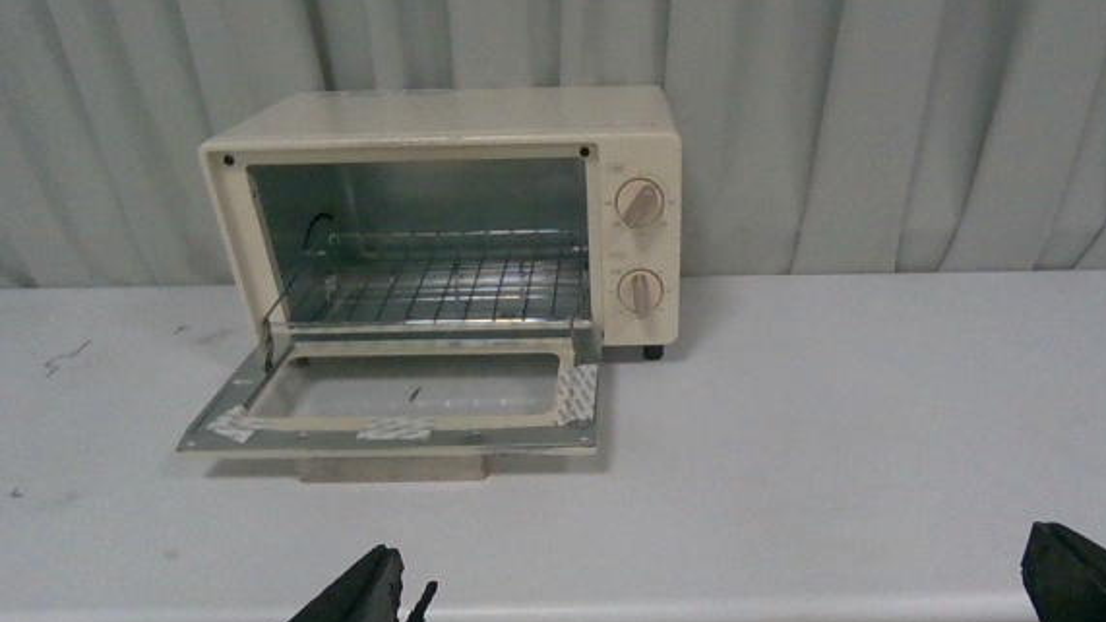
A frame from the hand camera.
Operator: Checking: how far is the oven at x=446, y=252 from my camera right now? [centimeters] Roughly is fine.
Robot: The camera is 75 centimeters from the oven at x=446, y=252.
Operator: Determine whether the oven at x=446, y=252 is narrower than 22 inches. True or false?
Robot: true
